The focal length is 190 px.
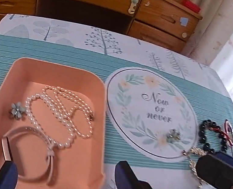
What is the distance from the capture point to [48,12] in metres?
0.88

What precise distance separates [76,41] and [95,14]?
619 millimetres

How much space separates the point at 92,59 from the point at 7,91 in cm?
19.1

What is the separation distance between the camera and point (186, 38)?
1.02 metres

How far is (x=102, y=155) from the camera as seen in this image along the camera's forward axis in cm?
18.2

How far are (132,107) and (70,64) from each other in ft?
0.44

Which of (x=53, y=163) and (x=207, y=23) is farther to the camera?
(x=207, y=23)

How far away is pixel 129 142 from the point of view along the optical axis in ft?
0.87

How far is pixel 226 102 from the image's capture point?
496mm

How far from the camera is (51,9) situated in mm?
870

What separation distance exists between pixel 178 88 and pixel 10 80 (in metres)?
0.35

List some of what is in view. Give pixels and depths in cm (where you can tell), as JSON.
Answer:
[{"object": "round printed mat", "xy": [150, 116], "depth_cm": 31.9}, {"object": "white band bracelet", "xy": [35, 161]}, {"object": "pearl necklace", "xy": [59, 110]}]

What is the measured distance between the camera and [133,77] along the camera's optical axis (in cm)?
37.2

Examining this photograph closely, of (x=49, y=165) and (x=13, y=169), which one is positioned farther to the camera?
(x=49, y=165)

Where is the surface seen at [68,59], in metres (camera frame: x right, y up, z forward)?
(-0.086, 0.066, 0.332)

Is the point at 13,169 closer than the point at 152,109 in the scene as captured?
Yes

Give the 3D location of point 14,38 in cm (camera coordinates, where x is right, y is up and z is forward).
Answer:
(-19.5, 11.7, 32.0)

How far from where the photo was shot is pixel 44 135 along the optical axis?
0.688 feet
